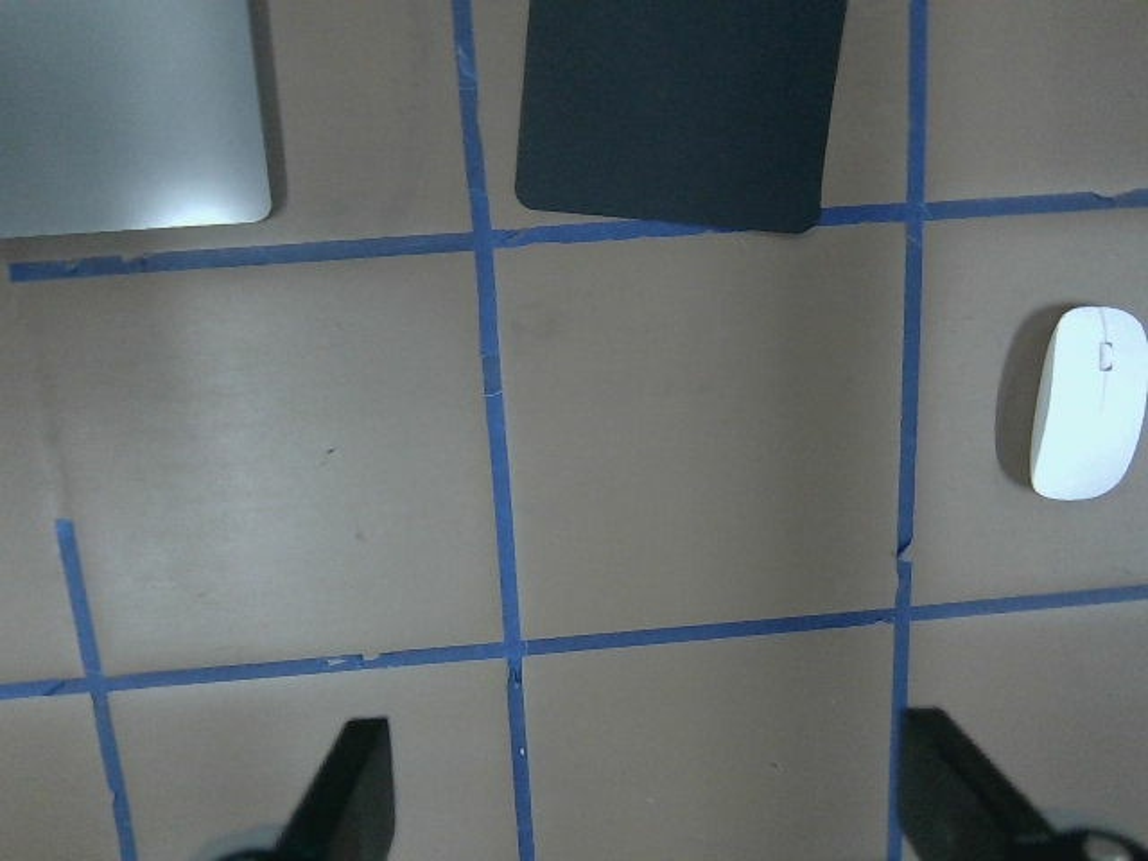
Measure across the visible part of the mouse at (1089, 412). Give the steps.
True span ≈ 11.1 cm
Edge pixels: (1075, 499), (1107, 308)
Span in the image = √((1107 - 1075)² + (499 - 308)²) = 194 px
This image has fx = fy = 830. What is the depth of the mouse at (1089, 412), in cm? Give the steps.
Depth = focal length × true span / span in the image = 830 × 11.1 / 194 = 47.5 cm
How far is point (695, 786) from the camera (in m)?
0.53
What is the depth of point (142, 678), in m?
0.49
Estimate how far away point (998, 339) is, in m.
0.48
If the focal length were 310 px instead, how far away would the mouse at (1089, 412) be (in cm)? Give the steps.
Depth = focal length × true span / span in the image = 310 × 11.1 / 194 = 17.7 cm
